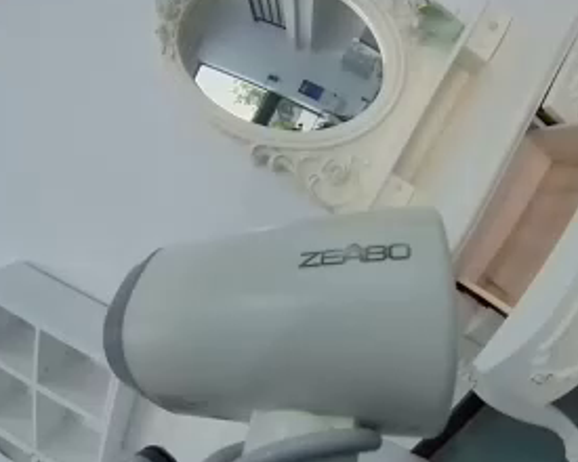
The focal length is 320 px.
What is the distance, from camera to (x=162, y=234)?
99.7 centimetres

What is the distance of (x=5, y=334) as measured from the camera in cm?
93.1

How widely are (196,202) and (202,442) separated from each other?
0.955 m

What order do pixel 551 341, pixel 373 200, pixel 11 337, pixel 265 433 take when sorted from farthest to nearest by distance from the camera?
1. pixel 11 337
2. pixel 373 200
3. pixel 551 341
4. pixel 265 433

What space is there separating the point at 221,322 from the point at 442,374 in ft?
0.213

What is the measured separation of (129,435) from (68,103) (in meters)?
1.329

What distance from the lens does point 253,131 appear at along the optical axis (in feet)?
2.886

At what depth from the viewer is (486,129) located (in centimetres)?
58.6

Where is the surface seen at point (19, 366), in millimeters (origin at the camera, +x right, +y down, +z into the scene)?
(-979, 413, 852)

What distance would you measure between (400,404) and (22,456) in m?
1.756

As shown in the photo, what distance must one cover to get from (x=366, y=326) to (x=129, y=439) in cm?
153.0

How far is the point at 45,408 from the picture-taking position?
0.900m

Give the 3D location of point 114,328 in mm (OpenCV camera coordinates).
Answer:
(-62, 32, 100)

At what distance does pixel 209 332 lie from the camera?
0.090 meters

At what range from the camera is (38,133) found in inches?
38.00

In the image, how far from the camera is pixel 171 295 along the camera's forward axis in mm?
100

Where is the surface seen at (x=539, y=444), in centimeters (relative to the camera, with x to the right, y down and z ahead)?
(79.1, 57.8, 67.3)

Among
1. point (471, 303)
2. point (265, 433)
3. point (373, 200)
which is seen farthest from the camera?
point (373, 200)

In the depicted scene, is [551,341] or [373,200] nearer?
[551,341]

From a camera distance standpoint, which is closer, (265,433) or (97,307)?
(265,433)

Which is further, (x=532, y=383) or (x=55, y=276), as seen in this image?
(x=55, y=276)

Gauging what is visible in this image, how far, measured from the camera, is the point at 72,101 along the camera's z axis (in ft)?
3.106

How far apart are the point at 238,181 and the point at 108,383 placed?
2.828ft
